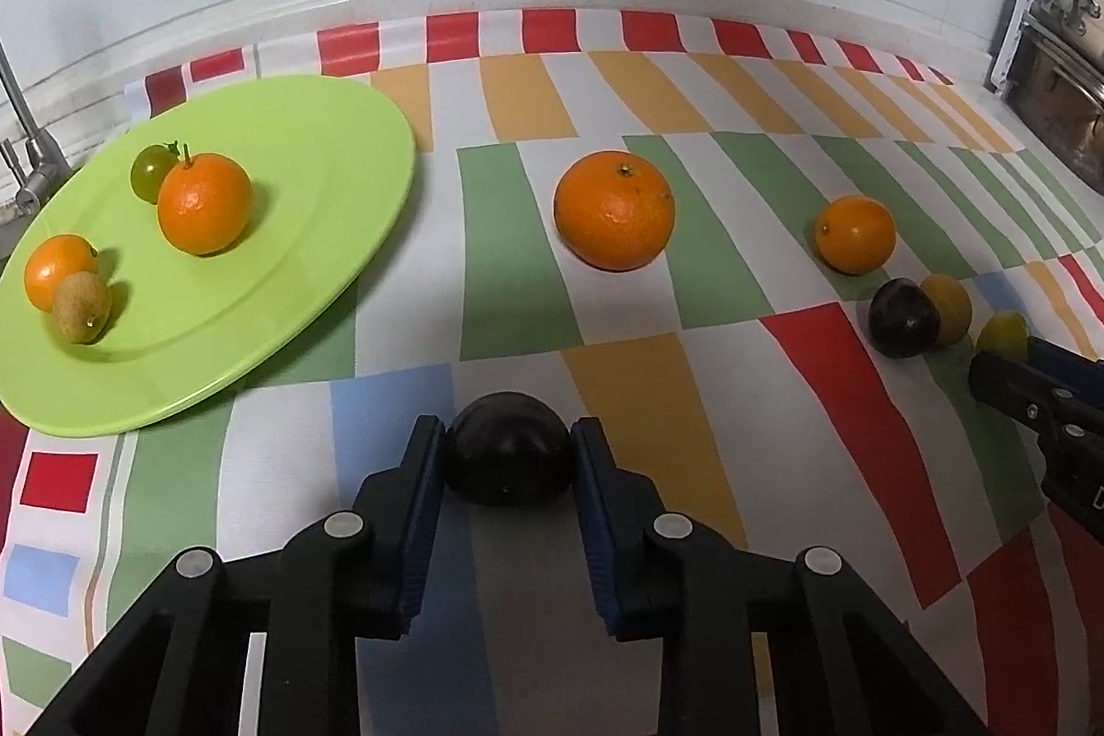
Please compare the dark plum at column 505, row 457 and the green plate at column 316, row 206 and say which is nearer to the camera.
dark plum

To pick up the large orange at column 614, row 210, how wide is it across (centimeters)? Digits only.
4.0

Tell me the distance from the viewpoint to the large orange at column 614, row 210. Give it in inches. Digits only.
6.0

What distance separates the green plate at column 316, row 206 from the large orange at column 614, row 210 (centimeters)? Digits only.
11.3

